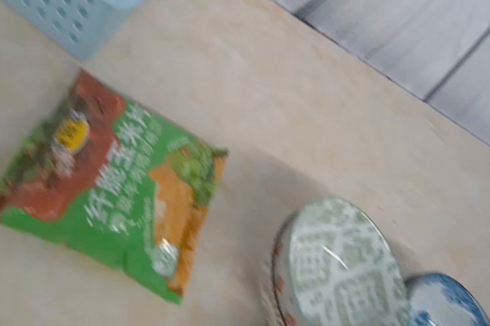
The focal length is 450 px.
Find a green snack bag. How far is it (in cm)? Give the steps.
Location: (107, 184)
Edge pixels: (26, 140), (203, 220)
Size in pixels = sqrt((203 - 26)^2 + (220 - 140)^2) = 194 px
Actual size ≈ 13.7 cm
Distance = focal length * actual size / size in pixels = 450 * 13.7 / 194 = 31.8 cm
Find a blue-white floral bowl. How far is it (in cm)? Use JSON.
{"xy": [447, 322], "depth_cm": 38.3}
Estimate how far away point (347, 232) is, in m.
0.361
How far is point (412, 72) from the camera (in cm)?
63.8
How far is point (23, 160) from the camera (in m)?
0.281
